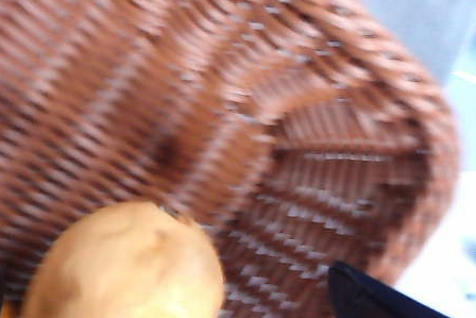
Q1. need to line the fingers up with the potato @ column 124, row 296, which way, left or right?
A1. Left

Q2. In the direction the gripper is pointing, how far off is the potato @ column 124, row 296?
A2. 12 mm

